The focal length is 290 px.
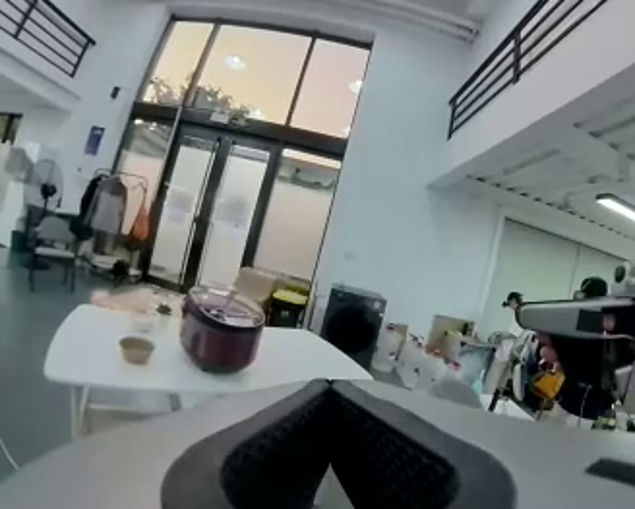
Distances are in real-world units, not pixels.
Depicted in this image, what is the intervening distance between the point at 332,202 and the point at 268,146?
48.74 inches

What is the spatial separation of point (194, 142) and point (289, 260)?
227.9cm

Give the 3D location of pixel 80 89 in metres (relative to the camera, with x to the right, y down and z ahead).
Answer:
(-3.934, -2.633, 3.625)

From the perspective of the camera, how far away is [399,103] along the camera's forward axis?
3.657 metres

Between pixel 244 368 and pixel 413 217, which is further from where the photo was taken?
pixel 413 217

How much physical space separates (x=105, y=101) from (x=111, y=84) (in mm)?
307

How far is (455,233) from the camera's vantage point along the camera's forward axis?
368.4cm

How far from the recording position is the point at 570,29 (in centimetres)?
125.6

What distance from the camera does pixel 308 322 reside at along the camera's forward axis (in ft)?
11.988

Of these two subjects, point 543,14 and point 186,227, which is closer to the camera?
point 543,14

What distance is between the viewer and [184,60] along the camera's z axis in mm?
4019

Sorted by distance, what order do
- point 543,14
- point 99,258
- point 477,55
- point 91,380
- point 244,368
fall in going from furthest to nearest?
1. point 99,258
2. point 477,55
3. point 543,14
4. point 244,368
5. point 91,380

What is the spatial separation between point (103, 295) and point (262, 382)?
10.520 ft

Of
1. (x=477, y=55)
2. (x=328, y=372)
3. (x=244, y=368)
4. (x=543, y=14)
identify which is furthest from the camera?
(x=477, y=55)

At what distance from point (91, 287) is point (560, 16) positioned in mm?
5443

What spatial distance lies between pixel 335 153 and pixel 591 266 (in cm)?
456.5

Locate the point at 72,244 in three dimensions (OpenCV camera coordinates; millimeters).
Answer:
(-3043, -79, 3042)

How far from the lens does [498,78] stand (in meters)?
2.312

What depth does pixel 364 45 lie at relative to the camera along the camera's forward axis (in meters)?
3.931

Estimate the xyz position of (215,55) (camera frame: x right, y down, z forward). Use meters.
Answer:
(-1.682, -3.216, 4.013)

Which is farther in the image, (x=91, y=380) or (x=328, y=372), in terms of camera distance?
(x=328, y=372)

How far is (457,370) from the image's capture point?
2874 mm

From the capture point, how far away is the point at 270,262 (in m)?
4.049
